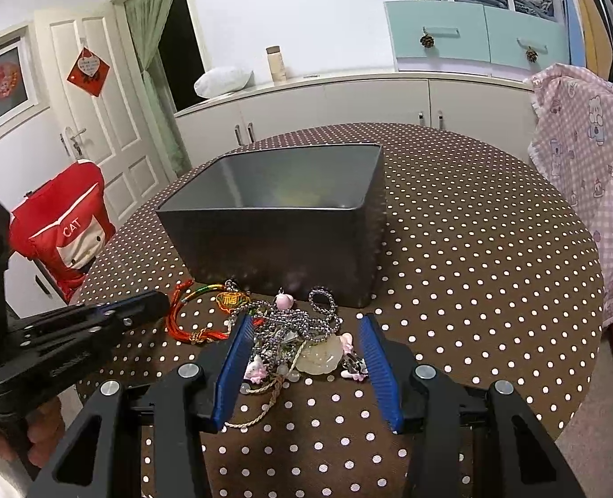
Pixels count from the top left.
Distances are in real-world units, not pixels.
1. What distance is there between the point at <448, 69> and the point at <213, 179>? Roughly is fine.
around 100 centimetres
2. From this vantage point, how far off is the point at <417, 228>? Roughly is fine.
around 21 centimetres
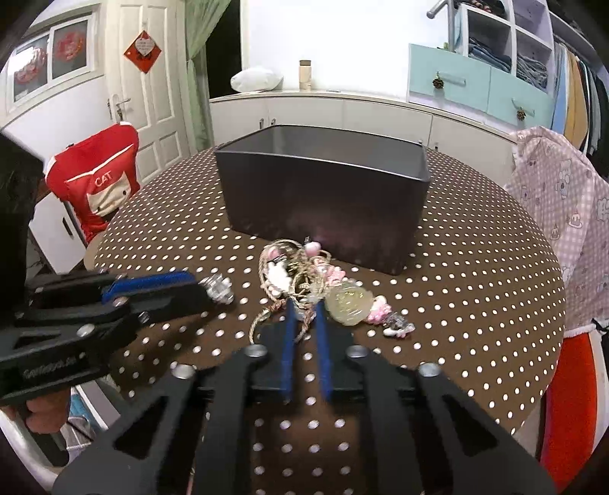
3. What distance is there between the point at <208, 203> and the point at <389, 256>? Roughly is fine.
around 18 centimetres
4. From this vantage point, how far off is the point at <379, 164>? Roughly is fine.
around 19 centimetres
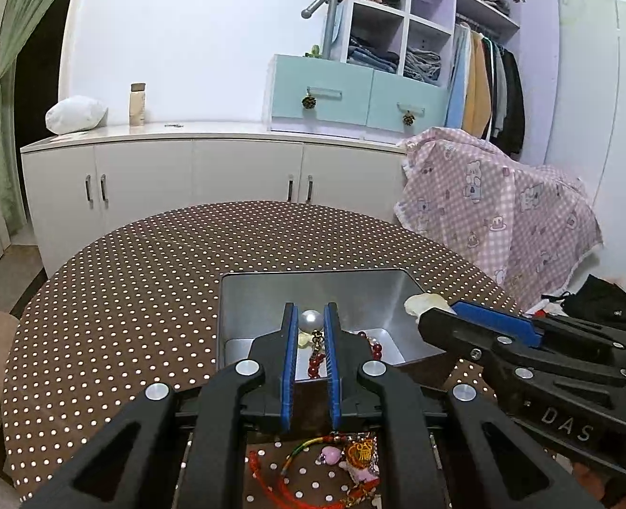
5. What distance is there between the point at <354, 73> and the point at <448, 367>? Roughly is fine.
around 106 centimetres
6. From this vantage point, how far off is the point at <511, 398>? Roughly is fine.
around 7 centimetres
